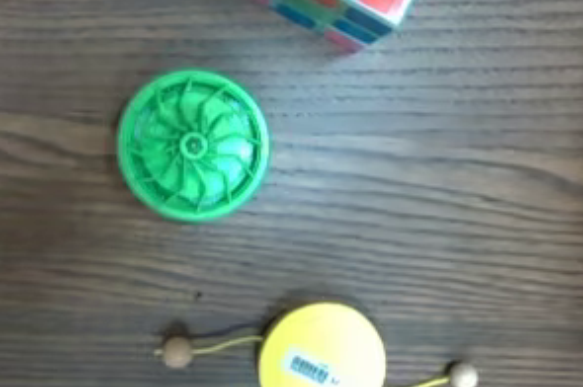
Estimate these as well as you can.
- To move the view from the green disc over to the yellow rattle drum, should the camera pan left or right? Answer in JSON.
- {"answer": "right"}
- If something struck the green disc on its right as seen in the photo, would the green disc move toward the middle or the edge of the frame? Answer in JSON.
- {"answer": "the edge"}
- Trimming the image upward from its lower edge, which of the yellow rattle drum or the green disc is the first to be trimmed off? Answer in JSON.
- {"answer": "the yellow rattle drum"}
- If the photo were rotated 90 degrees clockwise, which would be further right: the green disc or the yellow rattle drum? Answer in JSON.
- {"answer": "the green disc"}
